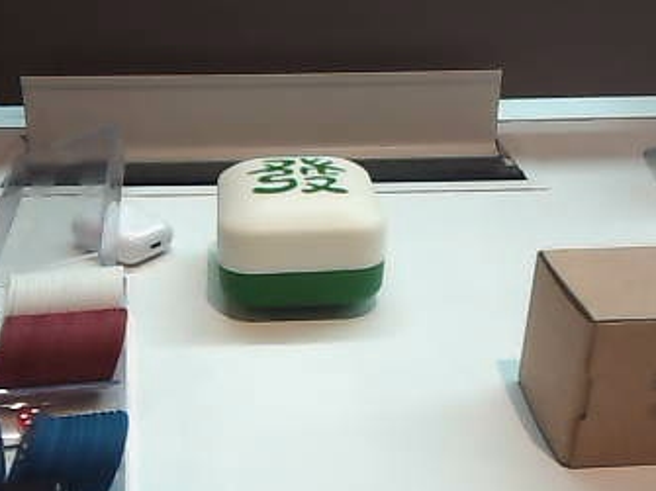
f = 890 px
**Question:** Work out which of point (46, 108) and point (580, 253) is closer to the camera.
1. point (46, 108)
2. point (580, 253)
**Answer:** 2

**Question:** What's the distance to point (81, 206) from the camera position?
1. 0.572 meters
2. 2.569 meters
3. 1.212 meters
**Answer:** 1

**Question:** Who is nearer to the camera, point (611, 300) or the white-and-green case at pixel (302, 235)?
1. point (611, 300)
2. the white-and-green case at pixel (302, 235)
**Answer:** 1

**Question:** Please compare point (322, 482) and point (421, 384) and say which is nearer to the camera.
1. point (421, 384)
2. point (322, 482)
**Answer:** 2

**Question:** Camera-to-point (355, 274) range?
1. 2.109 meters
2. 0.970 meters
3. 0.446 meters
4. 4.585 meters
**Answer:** 3

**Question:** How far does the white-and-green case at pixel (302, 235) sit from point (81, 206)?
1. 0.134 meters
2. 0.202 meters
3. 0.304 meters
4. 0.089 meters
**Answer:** 2

